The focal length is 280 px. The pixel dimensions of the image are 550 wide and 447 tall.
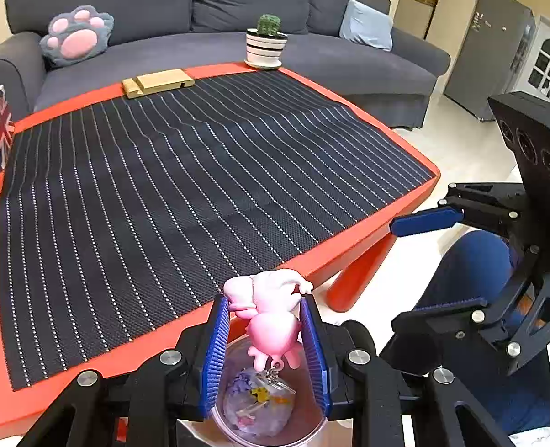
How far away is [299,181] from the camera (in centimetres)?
32.1

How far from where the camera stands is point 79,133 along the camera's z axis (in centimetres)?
32.9

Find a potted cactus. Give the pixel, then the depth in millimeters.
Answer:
(267,40), 526 millimeters

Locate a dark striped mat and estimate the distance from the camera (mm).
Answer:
[170,182], 285 mm

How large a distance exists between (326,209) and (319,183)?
43mm

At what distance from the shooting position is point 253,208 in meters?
0.28

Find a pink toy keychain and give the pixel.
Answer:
(268, 319)

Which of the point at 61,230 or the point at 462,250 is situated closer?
the point at 61,230

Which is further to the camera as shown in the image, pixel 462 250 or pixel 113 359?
pixel 462 250

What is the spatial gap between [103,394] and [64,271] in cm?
19.4

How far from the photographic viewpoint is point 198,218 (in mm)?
259

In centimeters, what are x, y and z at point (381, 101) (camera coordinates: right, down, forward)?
(56.3, -64.3, 130.8)

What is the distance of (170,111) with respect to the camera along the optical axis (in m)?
0.39

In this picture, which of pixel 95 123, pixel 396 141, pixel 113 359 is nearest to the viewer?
pixel 113 359

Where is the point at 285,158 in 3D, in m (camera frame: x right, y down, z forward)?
(0.013, -0.082, 0.348)

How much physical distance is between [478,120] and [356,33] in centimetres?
239.5

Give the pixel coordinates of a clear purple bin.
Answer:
[305, 411]

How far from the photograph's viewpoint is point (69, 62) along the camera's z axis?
25.93 inches

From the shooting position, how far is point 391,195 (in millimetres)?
337

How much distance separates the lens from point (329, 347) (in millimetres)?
82

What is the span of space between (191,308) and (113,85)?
50.7 centimetres
